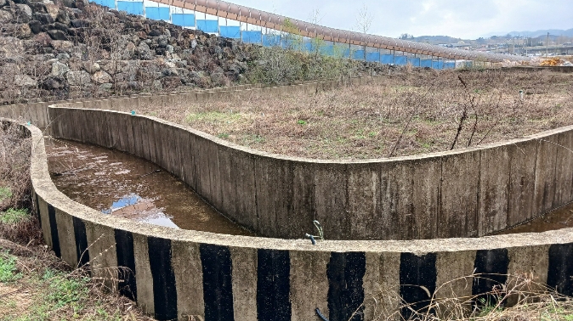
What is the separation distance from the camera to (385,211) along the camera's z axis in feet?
24.3

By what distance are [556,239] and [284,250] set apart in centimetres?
204

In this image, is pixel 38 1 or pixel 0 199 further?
pixel 38 1

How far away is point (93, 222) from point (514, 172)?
6.57 metres

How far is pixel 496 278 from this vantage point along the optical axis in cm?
388

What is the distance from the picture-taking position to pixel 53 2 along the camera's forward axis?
29.8 m

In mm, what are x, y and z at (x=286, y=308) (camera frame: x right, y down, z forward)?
(3, 1160, 4120)

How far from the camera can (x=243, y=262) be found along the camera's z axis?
4.13 m

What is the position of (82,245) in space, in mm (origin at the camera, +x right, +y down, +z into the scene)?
(-1925, 808, 4991)

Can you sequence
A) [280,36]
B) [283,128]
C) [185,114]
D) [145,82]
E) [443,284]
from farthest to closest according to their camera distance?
1. [280,36]
2. [145,82]
3. [185,114]
4. [283,128]
5. [443,284]

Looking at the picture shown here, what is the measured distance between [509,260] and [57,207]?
13.9 feet

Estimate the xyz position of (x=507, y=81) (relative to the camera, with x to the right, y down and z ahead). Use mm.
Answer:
(10094, -3637, 24004)

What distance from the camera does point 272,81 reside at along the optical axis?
101ft

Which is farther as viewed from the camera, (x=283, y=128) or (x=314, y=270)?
(x=283, y=128)

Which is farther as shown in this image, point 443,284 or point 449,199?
point 449,199

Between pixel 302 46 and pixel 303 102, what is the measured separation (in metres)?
14.9

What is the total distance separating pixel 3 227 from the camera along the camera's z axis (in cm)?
635

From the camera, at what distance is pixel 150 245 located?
4.41m

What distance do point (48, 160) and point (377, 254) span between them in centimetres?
1264

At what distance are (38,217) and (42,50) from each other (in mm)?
24307

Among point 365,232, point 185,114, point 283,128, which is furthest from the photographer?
point 185,114

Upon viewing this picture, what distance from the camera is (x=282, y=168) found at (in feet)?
25.5

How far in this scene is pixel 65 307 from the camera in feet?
14.0
